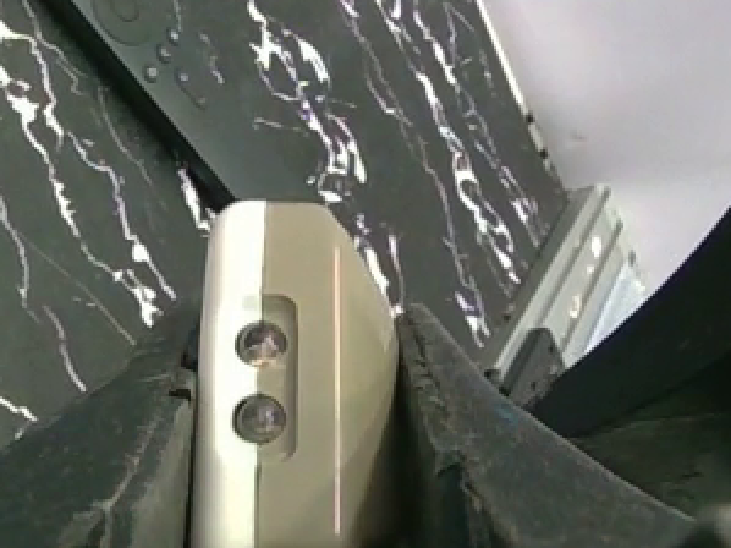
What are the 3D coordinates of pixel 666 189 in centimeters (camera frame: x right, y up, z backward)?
(22.5, 6.4, -79.8)

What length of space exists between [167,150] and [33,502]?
1.155ft

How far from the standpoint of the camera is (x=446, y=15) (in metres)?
0.664

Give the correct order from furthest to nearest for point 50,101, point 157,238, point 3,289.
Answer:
point 157,238 > point 50,101 > point 3,289

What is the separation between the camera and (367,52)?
0.569 m

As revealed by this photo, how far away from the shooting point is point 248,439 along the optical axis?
0.348 feet

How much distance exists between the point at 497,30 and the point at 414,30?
0.601 ft

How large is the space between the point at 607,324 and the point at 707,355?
2.075 feet

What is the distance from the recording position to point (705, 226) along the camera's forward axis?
0.801 meters

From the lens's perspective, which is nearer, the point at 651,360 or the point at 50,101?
the point at 651,360

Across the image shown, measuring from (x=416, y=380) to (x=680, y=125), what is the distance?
2.301 feet

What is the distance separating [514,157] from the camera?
0.705 meters

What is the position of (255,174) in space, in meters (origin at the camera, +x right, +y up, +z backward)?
(-0.048, 0.043, -0.454)

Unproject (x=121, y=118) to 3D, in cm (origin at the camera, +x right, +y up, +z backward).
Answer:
(-9.4, 6.0, -40.1)

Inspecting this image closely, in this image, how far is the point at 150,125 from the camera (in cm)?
41.2

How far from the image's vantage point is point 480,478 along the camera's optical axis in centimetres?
8.6

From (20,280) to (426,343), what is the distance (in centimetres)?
25.4

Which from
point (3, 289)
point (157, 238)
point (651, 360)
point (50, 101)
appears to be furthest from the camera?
point (157, 238)

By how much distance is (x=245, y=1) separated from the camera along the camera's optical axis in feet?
1.583

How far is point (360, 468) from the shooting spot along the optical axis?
107 mm

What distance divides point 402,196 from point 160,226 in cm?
19.1

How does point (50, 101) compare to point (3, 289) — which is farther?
point (50, 101)

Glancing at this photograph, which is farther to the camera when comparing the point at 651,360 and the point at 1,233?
the point at 1,233
